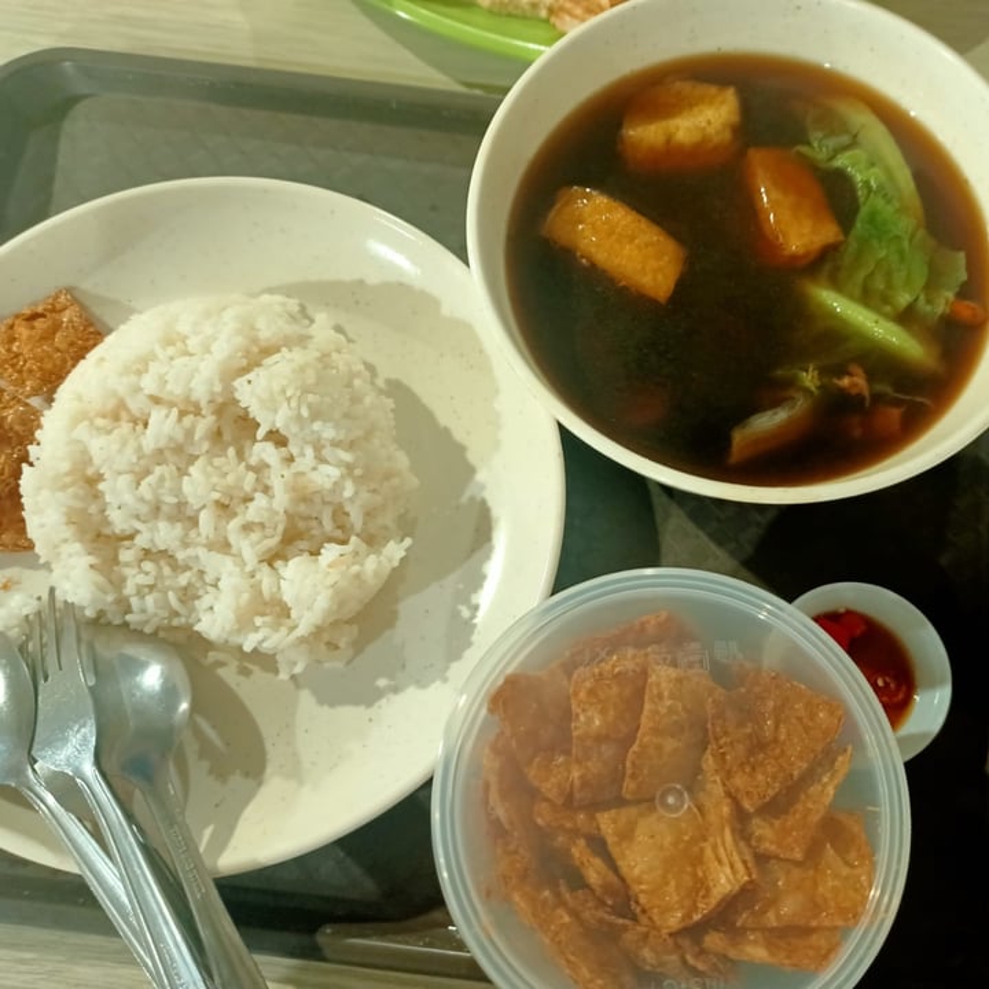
> What distance is the clear plastic container from the camera at? In cm, please. Tell me briefly.
45.9 cm.
> What's the spatial distance between the braised tofu chunk at x=616, y=241 and the fried beancurd skin piece at x=679, y=856? In cm, please. Tell me briefly.
~19.9 cm
> The white bowl at x=914, y=646 and the clear plastic container at x=721, y=643: distance? In cm, please. Tell me briefly.
I'd say 7.2 cm.
> Could you estimate how far the fried beancurd skin piece at x=679, y=856 is from the camera? In cm, please. Tell me briefly.
Its depth is about 42.4 cm.
> What's the z-distance of the spot at x=875, y=279 from the camera? In cm, please. Tell me briefly.
That's 48.0 cm.
> Distance from camera to the braised tofu chunk at x=616, y=241: does it exceed 20 cm?
Yes
> Estimate the distance between the camera and the spot at x=572, y=721. In cm, please. Tell me briefly.
44.2 cm from the camera.
